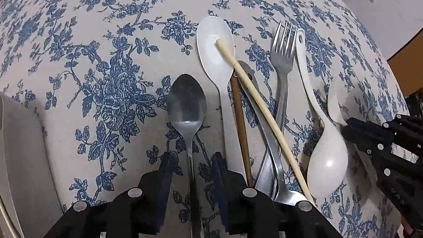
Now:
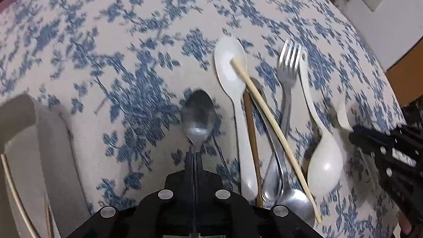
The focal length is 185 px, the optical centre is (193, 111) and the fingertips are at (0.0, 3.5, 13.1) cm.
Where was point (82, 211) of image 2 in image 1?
[56, 213]
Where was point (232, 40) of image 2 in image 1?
[218, 20]
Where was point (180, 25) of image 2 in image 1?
[161, 8]
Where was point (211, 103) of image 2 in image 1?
[200, 90]
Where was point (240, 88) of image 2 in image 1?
[226, 73]
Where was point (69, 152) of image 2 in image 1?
[43, 150]
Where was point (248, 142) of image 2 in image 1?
[236, 136]
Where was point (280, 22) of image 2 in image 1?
[274, 3]
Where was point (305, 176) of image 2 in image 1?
[304, 174]
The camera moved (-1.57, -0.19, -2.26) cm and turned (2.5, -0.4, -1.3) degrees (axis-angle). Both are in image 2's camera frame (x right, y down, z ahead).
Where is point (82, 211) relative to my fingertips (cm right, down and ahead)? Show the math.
Same point in image 1: (56, 213)
Lens distortion: too large to triangulate
Estimated depth: about 11.4 cm
Right of the camera: about -9.0 cm
Down from the camera: about 8.1 cm
From the fingertips = (right, down, depth) - fingertips = (-9.0, 8.1, 11.4) - (0.0, 3.5, 13.1) = (-9.0, 4.6, -1.7) cm
Between the fingers? no
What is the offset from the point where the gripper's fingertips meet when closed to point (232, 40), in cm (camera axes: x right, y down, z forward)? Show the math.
Same point in image 1: (218, 20)
Lens distortion: too large to triangulate
Estimated depth: about 17.7 cm
Right of the camera: about 4.1 cm
Down from the camera: about -7.4 cm
From the fingertips = (right, down, depth) - fingertips = (4.1, -7.4, 17.7) - (0.0, 3.5, 13.1) = (4.1, -10.9, 4.6) cm
Between the fingers? no
